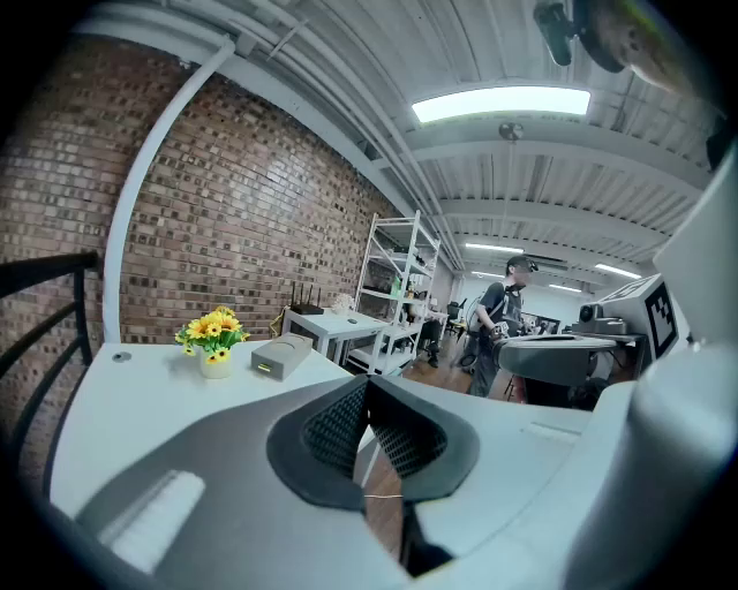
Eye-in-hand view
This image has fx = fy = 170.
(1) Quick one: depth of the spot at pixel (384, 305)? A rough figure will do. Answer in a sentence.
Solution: From the lens, the spot at pixel (384, 305) is about 2.8 meters away.
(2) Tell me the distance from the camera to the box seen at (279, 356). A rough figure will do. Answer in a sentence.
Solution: Seen from the camera, the box seen at (279, 356) lies at a depth of 0.5 meters.
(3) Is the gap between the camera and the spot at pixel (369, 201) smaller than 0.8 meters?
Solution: no
